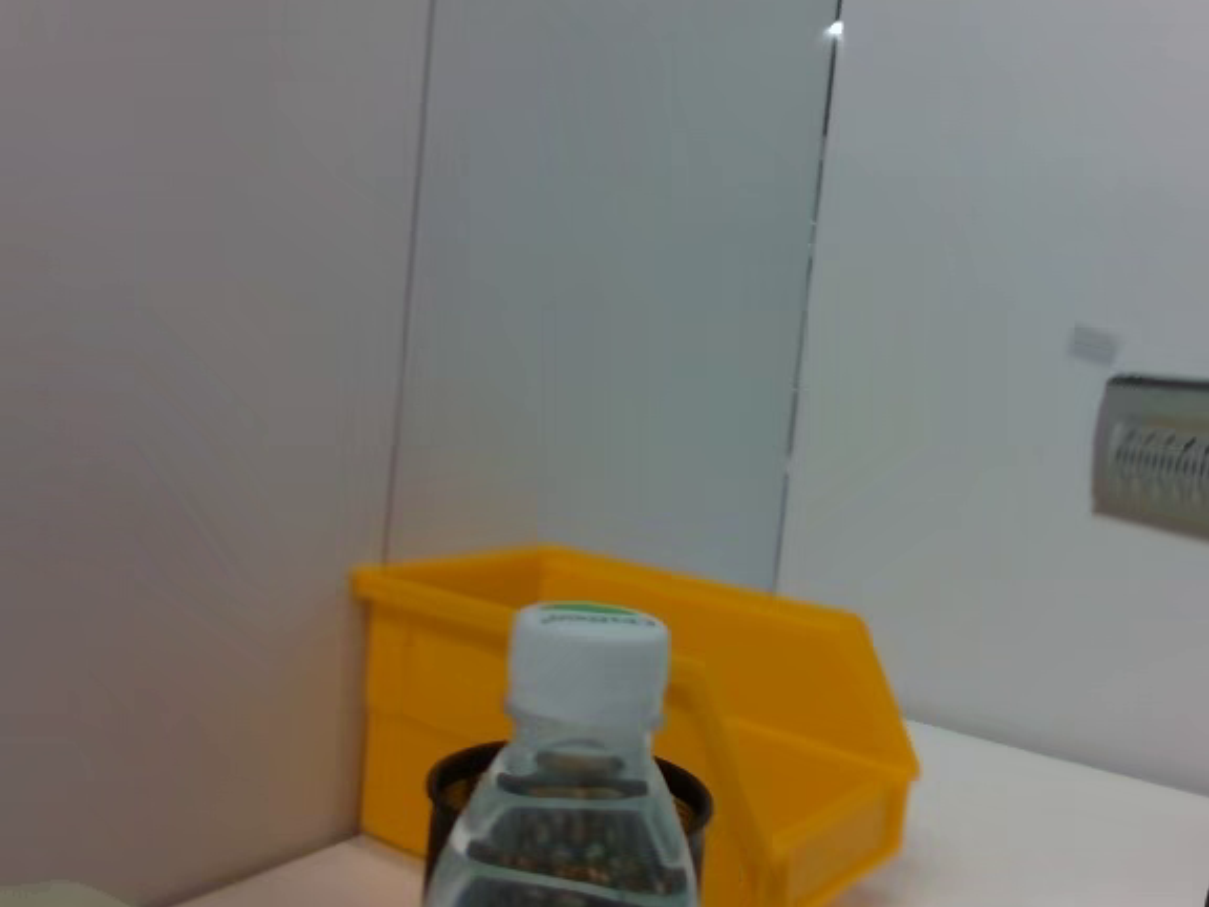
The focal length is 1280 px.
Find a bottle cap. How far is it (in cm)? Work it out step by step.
Position in the image: (584, 662)
Opposite edges: (511, 665), (668, 665)
Span in the image = 668 - 511 = 157 px
Physical span ≈ 3.0 cm
Depth = focal length · physical span / span in the image = 1280 · 3.0 / 157 = 24.5 cm
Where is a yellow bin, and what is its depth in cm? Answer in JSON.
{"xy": [781, 706], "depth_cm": 59.2}
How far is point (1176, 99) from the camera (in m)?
0.78
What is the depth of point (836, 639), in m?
0.58
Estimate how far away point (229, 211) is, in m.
0.48
